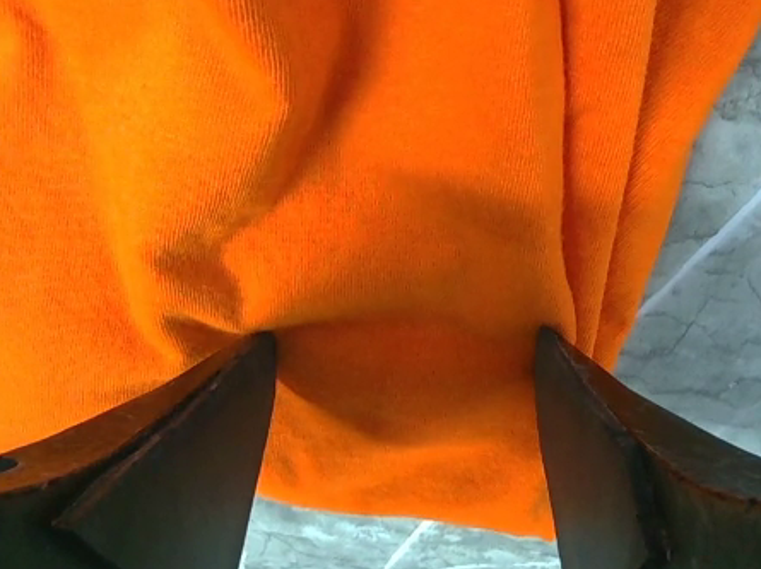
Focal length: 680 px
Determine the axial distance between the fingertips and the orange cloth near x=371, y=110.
About 18 millimetres.
